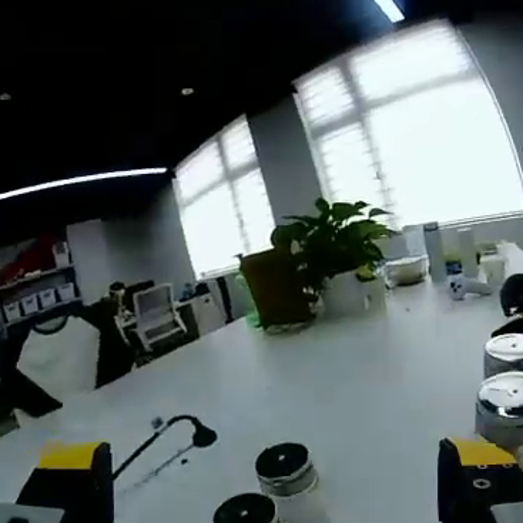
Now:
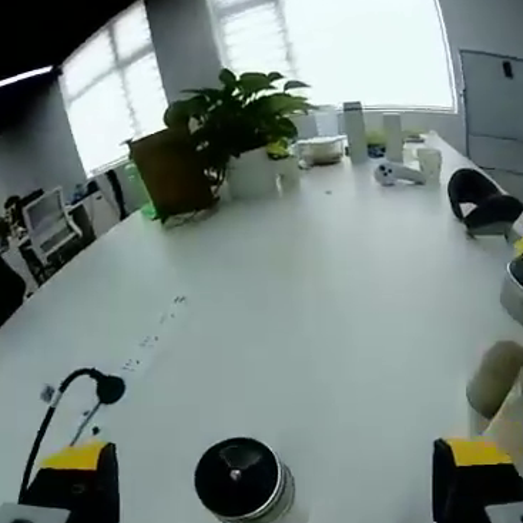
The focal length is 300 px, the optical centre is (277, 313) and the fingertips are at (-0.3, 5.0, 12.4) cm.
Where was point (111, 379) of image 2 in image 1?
[206, 430]
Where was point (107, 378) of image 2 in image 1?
[204, 428]
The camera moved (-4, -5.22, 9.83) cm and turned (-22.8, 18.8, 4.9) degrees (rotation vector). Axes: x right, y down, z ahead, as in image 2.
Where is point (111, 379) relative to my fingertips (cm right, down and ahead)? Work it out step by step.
Match in image 1: (206, 430)
Lens distortion: significant, but it mostly cancels in the depth
Corrected for the turn = (206, 430) rotated by (22.8, -18.8, -4.9) degrees = (105, 321)
Shift in y = 321 - 379 = -58 px
Pixels from centre = 321 - 313 = 8 px
Depth = (focal length * move down - pixels from centre * move ahead) / shift = (300 * (-5.22) - 8 * 9.83) / (-58) = (-1566 - 78.64) / (-58) = -1644.64 / (-58) = 28.4 cm
Right of the camera: about -18.0 cm
Down from the camera: about 7.3 cm
Offset = (right, down, depth) - fingertips = (-18.0, 7.3, 28.4) - (-0.3, 5.0, 12.4) = (-17.7, 2.3, 16.0) cm
Would closing now pinch that exact spot? no
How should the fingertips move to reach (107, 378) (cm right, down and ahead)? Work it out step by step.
Match in image 1: (204, 428)
Lens distortion: significant, but it mostly cancels in the depth
Corrected for the turn = (204, 428) rotated by (22.8, -18.8, -4.9) degrees = (102, 320)
Shift in y = 320 - 378 = -58 px
Pixels from centre = 320 - 313 = 7 px
Depth = (focal length * move down - pixels from centre * move ahead) / shift = (300 * (-5.22) - 7 * 9.83) / (-58) = (-1566 - 68.81) / (-58) = -1634.81 / (-58) = 28.2 cm
Right of the camera: about -18.4 cm
Down from the camera: about 7.1 cm
Offset = (right, down, depth) - fingertips = (-18.4, 7.1, 28.2) - (-0.3, 5.0, 12.4) = (-18.1, 2.1, 15.8) cm
Would closing now pinch that exact spot? no
